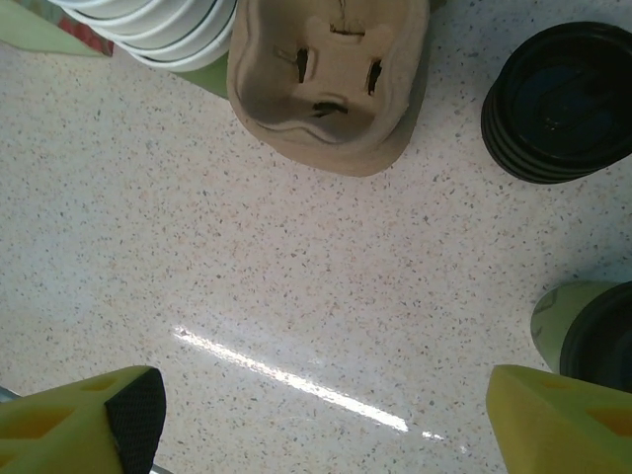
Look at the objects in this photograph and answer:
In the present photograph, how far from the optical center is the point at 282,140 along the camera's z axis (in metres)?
0.212

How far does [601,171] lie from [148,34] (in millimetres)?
302

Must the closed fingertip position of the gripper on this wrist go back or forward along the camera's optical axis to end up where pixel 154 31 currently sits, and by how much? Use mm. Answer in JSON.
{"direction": "forward", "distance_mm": 93}

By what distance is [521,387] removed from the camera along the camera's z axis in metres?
0.077

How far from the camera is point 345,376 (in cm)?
31.6

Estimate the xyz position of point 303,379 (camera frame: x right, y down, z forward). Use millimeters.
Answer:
(-12, 116, 324)

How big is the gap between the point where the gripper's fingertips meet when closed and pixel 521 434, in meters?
0.043

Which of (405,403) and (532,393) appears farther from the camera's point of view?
(405,403)

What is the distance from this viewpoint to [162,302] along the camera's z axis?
352 mm

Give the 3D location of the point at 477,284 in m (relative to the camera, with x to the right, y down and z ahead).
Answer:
(0.121, 0.033, 0.293)

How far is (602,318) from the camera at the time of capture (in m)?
0.177

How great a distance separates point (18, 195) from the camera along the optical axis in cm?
38.7

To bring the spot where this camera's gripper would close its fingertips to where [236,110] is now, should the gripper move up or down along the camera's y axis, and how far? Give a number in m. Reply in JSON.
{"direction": "up", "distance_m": 0.109}

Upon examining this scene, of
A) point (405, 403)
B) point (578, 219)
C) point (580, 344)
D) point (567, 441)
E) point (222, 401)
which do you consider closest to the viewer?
point (567, 441)

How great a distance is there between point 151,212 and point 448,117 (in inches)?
10.57

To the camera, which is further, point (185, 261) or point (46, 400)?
point (185, 261)

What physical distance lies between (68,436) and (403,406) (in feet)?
0.936

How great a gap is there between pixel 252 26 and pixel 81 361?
0.346m

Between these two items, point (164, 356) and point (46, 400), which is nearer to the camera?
point (46, 400)

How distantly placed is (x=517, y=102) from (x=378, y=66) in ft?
0.296

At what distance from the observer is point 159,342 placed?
353 millimetres

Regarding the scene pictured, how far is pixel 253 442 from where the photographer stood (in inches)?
13.16

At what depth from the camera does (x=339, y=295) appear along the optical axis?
12.45 inches

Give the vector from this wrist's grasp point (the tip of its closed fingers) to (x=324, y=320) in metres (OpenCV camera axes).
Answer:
(0.004, 0.031, 0.226)

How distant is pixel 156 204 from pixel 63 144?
4.72 inches

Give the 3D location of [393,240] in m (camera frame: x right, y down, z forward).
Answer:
(0.060, 0.000, 0.306)

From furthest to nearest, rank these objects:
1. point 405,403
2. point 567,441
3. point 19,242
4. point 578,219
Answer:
point 19,242
point 405,403
point 578,219
point 567,441
